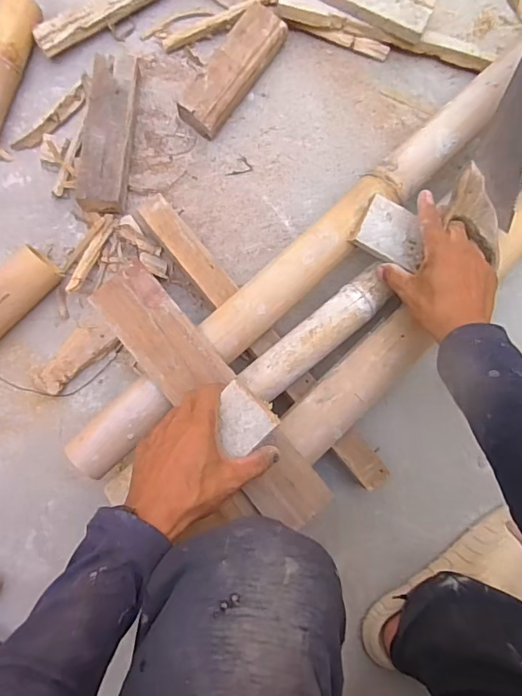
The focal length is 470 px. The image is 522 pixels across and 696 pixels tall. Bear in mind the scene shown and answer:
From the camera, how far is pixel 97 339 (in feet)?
2.170

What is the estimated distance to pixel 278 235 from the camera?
704 millimetres

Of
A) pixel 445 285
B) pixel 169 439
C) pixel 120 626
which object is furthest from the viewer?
pixel 445 285

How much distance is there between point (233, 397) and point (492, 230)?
0.346 meters

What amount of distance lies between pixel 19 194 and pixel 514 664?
2.793 feet

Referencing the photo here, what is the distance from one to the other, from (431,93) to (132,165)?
46.7cm

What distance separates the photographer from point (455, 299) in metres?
0.477

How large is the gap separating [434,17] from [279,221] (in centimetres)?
41.3

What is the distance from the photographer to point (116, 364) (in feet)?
2.226

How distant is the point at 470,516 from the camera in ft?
2.239

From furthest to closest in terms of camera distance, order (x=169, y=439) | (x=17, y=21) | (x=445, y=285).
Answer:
1. (x=17, y=21)
2. (x=445, y=285)
3. (x=169, y=439)

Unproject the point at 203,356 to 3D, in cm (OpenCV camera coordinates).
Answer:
(-6.6, 0.9, 54.6)

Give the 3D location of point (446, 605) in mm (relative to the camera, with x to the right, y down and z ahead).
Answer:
(226, 314, 577)

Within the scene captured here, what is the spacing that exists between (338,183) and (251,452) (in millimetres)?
448

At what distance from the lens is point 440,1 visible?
747 mm

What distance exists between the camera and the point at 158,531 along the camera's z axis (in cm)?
38.5

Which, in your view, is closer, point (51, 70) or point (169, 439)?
point (169, 439)

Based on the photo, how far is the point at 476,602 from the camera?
556 millimetres

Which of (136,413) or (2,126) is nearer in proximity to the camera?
(136,413)

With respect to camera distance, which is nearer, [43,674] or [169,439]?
[43,674]

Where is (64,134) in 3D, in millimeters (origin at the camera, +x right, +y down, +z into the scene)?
(-289, -314, 697)

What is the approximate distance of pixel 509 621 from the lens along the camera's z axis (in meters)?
0.524

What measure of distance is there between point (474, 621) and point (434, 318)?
358mm
